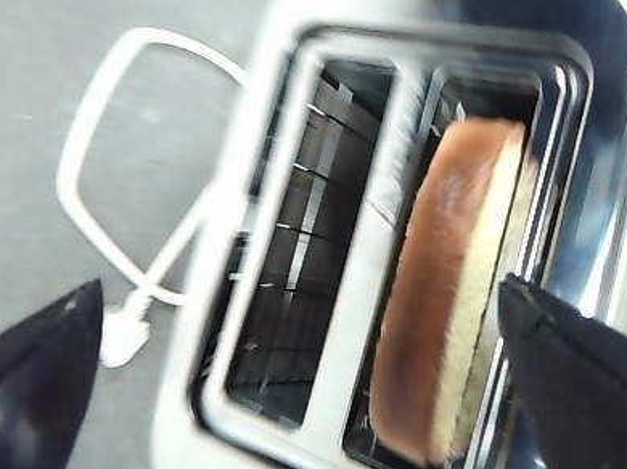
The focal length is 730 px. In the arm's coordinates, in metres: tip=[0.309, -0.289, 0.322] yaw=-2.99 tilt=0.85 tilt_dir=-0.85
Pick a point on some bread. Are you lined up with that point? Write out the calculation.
Bread: at (450, 281)
Going straight down, the gripper lands at: (612, 366)
Offset right in the image: about -0.010 m
Offset up in the image: about 0.018 m
Image right, in the arm's axes = (cos(yaw), sin(yaw)) = (cos(-2.99), sin(-2.99)) = (-0.989, -0.151)
Image up, in the arm's axes = (-sin(yaw), cos(yaw)) = (0.151, -0.989)
Move = offset right * image right + offset up * image up = -0.010 * (-0.989, -0.151) + 0.018 * (0.151, -0.989) = (0.013, -0.016) m
Target = tip + move = (0.309, -0.289) + (0.013, -0.016) = (0.322, -0.305) m
Length of the move = sqrt(0.013^2 + (-0.016)^2) = 0.021 m
Lined up (within 0.02 m)? 0.021 >= 0.02, so no
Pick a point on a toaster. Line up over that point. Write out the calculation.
Toaster: at (259, 201)
Going straight down, the gripper lands at: (612, 366)
Offset right in the image: about -0.093 m
Offset up in the image: about 0.059 m
Image right, in the arm's axes = (cos(yaw), sin(yaw)) = (cos(-2.99), sin(-2.99)) = (-0.989, -0.151)
Image up, in the arm's axes = (-sin(yaw), cos(yaw)) = (0.151, -0.989)
Move = offset right * image right + offset up * image up = -0.093 * (-0.989, -0.151) + 0.059 * (0.151, -0.989) = (0.101, -0.044) m
Target = tip + move = (0.309, -0.289) + (0.101, -0.044) = (0.410, -0.333) m
Length of the move = sqrt(0.101^2 + (-0.044)^2) = 0.110 m
Lined up to begin with (within 0.02 m)? 0.110 >= 0.02, so no
